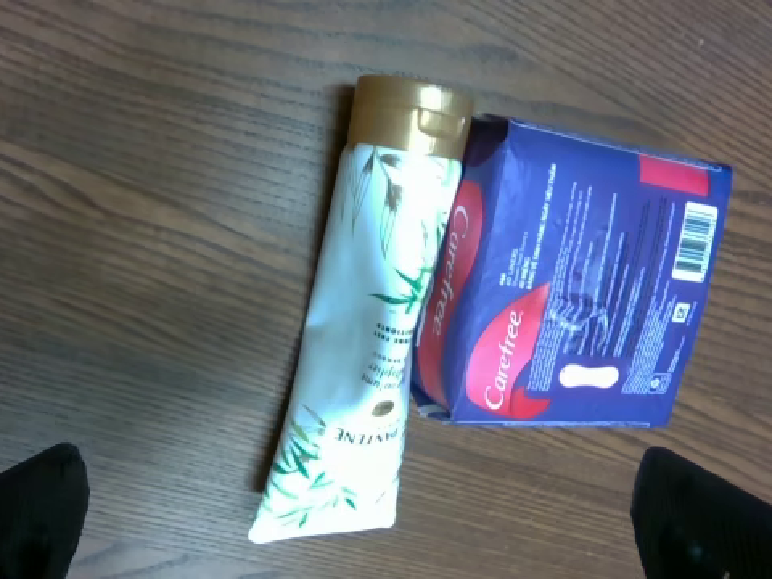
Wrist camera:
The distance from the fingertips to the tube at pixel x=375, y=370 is 115mm.
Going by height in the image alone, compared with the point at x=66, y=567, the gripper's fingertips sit higher.
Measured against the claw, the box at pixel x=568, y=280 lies right.
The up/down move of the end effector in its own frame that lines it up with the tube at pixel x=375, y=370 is 48mm down.
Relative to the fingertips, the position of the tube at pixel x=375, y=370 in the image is higher.
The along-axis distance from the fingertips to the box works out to 117mm.
